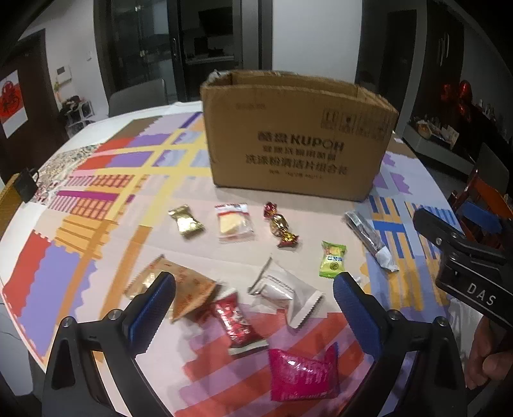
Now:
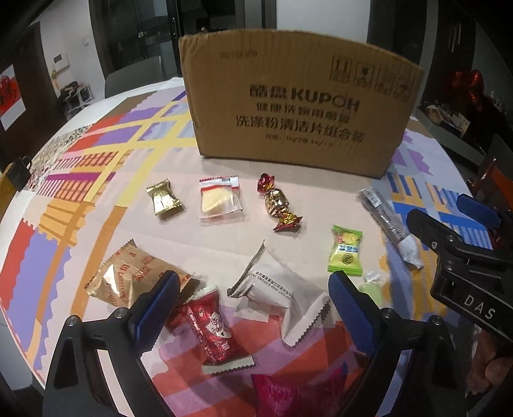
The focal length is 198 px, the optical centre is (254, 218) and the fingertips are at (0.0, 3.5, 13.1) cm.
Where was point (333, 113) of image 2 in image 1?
[323, 153]
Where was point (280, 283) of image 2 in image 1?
[285, 282]
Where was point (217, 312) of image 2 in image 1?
[238, 307]
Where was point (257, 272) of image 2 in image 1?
[269, 275]
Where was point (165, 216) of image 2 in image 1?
[189, 236]
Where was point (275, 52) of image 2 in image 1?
[279, 106]
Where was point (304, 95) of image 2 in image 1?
[300, 139]
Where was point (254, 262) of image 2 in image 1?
[264, 269]
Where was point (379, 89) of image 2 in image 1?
[360, 132]
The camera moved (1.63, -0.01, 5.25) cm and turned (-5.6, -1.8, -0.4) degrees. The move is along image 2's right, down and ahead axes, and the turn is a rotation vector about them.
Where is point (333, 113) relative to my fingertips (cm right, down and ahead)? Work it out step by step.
Same point in image 1: (323, 153)
Lens distortion: too large to triangulate
Estimated depth ≈ 15.6 cm
Right of the camera ≈ 7.4 cm
Down from the camera ≈ -9.9 cm
Offset = (right, down, depth) − fingertips = (7.4, -9.9, 15.6) − (0.0, 3.5, 13.1) = (7.4, -13.4, 2.5) cm
Between the fingers? no
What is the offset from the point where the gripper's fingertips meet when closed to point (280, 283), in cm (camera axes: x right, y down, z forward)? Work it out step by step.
Same point in image 1: (285, 282)
Lens distortion: small
With the camera's turn undone = (285, 282) rotated by (5.6, 1.8, 0.4) degrees = (290, 262)
Shift in y = 262 − 283 = -21 px
Pixels from centre = 262 − 218 = 44 px
Depth = (focal length × move down − pixels from centre × move ahead) ÷ shift = (198 × (-0.01) − 44 × 5.25) ÷ (-21) = (-1.98 − 231) ÷ (-21) = -232.98 ÷ (-21) = 11.1 cm
Right of the camera ≈ 1.5 cm
Down from the camera ≈ 3.8 cm
Offset = (right, down, depth) − fingertips = (1.5, 3.8, 11.1) − (0.0, 3.5, 13.1) = (1.5, 0.3, -2.0) cm
Between the fingers? yes
